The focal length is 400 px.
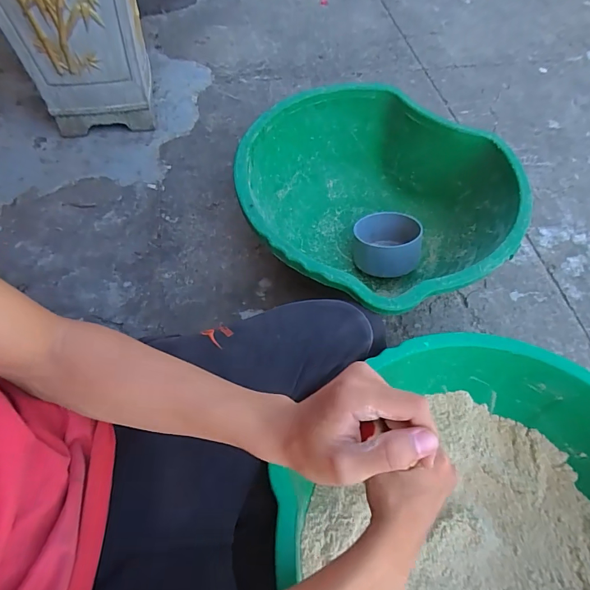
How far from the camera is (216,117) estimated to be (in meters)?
1.007

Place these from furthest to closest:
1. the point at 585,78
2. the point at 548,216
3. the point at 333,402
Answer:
the point at 585,78
the point at 548,216
the point at 333,402

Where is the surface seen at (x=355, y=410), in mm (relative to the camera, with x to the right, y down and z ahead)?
(39, 75, 260)

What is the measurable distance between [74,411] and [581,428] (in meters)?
0.584

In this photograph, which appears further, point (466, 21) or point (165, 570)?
point (466, 21)

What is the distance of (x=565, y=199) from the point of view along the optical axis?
905mm

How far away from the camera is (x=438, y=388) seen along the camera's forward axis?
570mm

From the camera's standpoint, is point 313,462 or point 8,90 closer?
point 313,462

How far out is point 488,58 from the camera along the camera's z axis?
1187 millimetres

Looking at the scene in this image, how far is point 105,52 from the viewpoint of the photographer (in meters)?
0.802

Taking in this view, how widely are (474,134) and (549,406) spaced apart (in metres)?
0.458

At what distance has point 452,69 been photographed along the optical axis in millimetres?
1147

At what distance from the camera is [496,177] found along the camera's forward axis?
2.301ft

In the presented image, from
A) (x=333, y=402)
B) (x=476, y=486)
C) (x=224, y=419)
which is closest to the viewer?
(x=333, y=402)

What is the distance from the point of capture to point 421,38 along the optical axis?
1258mm

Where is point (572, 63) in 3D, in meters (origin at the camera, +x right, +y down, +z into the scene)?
(0.842, -0.703, 1.218)

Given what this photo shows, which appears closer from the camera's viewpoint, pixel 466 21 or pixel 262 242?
pixel 262 242

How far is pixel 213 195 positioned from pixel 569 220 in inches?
30.41

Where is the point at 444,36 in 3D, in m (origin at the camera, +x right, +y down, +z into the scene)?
(0.458, -0.792, 1.232)

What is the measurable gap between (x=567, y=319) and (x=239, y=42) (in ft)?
3.740

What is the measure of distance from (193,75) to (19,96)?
1.438 feet

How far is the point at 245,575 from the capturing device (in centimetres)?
43.5

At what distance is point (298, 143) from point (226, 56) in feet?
1.840
